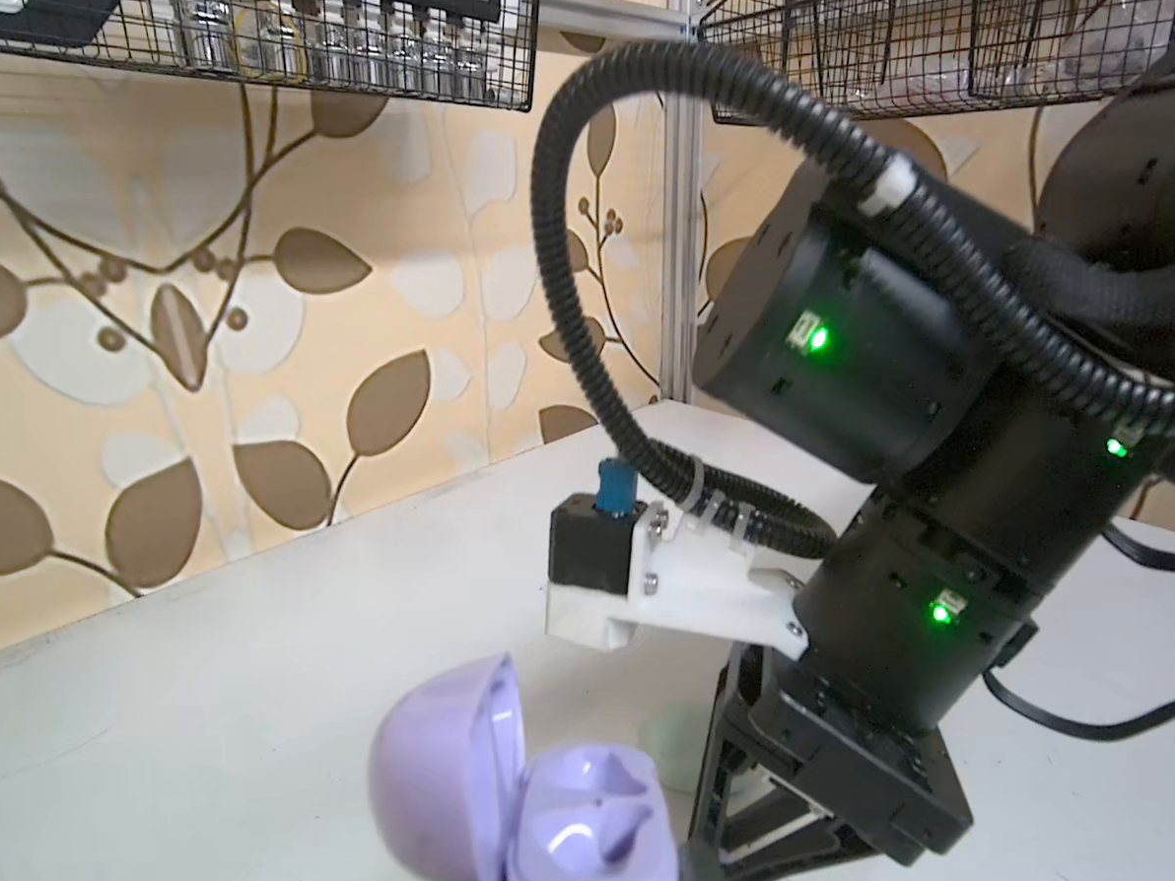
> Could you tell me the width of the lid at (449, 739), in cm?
My estimate is 2.0 cm.
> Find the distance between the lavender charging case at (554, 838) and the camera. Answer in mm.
Roughly 79 mm.
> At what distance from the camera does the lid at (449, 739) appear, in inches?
Approximately 3.1 in.
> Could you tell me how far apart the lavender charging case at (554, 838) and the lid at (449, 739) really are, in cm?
It comes to 1.7 cm.
